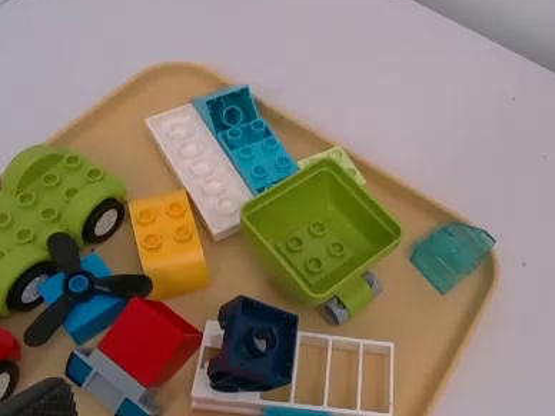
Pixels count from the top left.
Which side of the wooden tray located at <425, 408> would you tap to send it toward the middle of the picture, left or right?
a) right
b) left

a)

In a right-to-left scan of the image, is the wooden tray located at <425, 408> met after or before the midpoint?
a) after
b) before

b)

If the image were rotated by two quarter turns, would the yellow brick located at <169, 245> sit on the right or left?
a) left
b) right

b)

